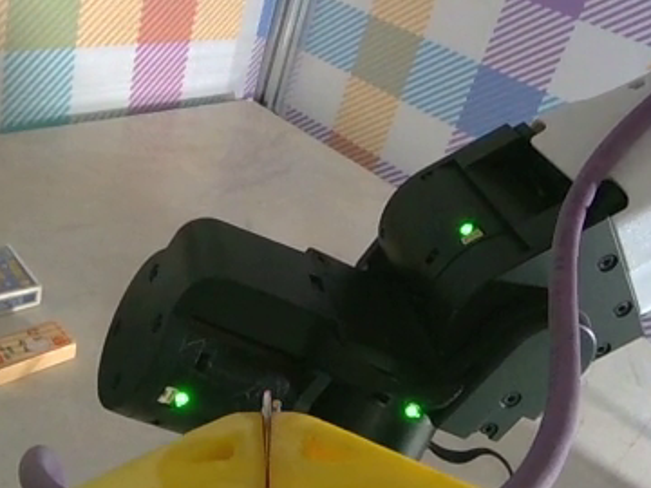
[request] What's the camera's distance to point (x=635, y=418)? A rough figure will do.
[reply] Estimated at 25 inches.
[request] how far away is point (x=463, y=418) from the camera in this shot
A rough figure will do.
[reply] 9 inches, roughly.
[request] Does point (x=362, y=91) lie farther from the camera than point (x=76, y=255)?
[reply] Yes.
